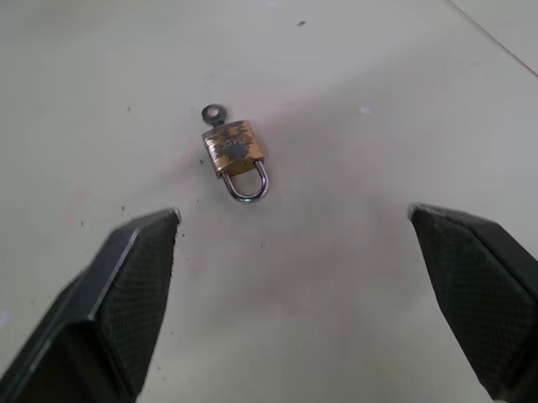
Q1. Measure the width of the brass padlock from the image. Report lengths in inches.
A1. 0.8 inches

